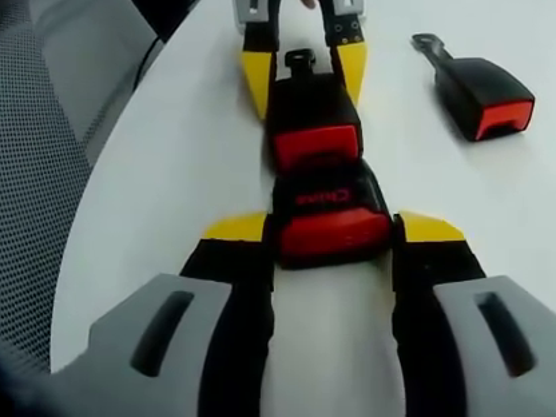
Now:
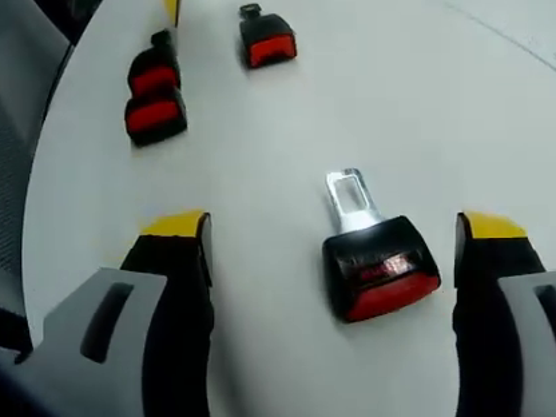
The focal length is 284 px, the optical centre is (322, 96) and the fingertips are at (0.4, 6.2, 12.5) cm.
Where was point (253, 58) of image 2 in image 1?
[484, 127]
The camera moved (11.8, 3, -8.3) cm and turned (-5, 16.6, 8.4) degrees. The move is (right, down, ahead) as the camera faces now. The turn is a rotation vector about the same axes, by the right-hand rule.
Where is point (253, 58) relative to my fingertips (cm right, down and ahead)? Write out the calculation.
Same point in image 1: (484, 127)
Lens distortion: too large to triangulate
Estimated depth ≈ 26.2 cm
Right of the camera ≈ -6.6 cm
Down from the camera ≈ -3.7 cm
Offset = (right, down, depth) - fingertips = (-6.6, -3.7, 26.2) - (0.4, 6.2, 12.5) = (-7.0, -9.9, 13.7) cm
Would closing now pinch that exact spot? no
